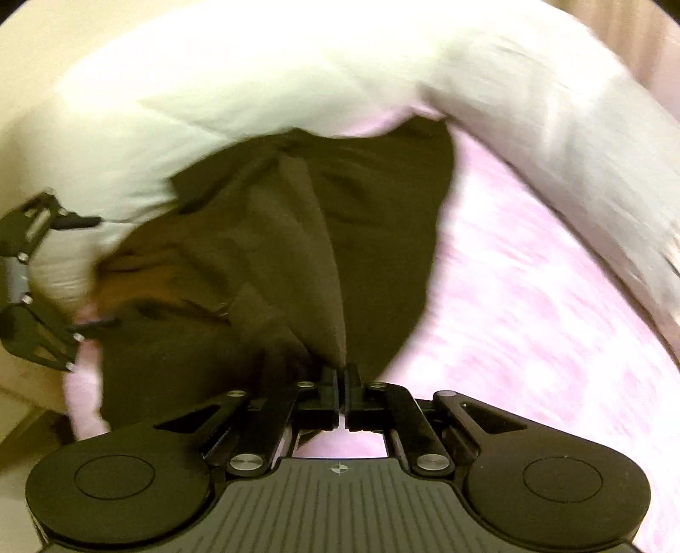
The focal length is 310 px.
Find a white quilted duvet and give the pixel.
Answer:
(254, 76)

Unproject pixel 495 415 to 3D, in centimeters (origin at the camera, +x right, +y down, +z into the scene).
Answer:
(4.5, 3.3, 7.3)

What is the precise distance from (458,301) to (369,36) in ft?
1.295

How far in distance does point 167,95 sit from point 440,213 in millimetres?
344

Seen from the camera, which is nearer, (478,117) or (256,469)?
(256,469)

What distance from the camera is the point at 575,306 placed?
267 millimetres

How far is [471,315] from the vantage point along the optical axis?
0.890 ft

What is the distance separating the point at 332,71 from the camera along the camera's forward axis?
0.355m

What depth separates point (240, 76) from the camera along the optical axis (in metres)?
0.291

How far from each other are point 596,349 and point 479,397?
6.38 inches

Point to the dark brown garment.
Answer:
[297,238]

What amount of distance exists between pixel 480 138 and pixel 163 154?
18.13 inches

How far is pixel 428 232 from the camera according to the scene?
1.018 feet

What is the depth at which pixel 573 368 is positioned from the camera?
0.236m

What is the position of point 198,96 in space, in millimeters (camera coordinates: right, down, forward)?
(-157, -232, 284)

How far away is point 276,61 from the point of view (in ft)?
0.979

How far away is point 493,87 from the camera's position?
34.5 cm

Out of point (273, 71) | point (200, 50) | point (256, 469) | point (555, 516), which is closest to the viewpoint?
point (555, 516)

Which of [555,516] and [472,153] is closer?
[555,516]
